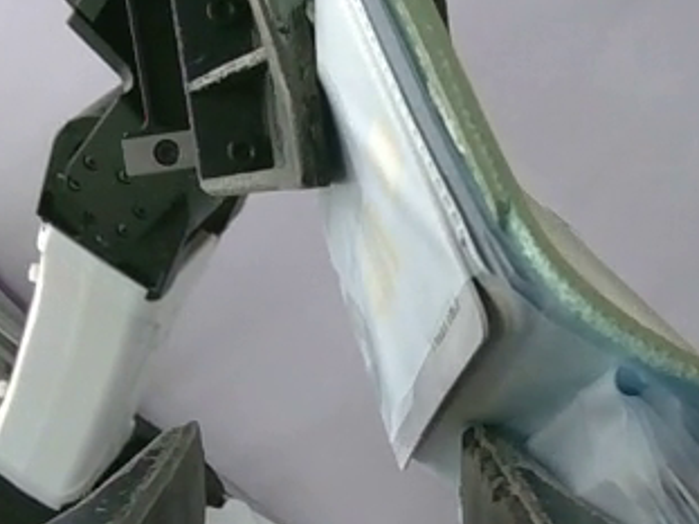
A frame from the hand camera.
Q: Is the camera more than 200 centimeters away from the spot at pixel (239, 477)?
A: no
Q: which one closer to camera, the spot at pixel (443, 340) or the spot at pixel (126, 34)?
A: The spot at pixel (443, 340) is the nearer one.
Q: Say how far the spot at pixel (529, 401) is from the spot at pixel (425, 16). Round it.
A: Looks like 5 centimeters.
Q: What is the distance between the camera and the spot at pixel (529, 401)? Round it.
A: The spot at pixel (529, 401) sits about 12 centimeters away.
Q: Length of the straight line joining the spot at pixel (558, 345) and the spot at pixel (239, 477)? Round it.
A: I'd say 76 centimeters.
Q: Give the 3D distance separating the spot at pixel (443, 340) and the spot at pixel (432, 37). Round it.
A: ~4 centimeters
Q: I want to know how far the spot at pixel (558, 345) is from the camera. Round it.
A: 11 centimeters from the camera.
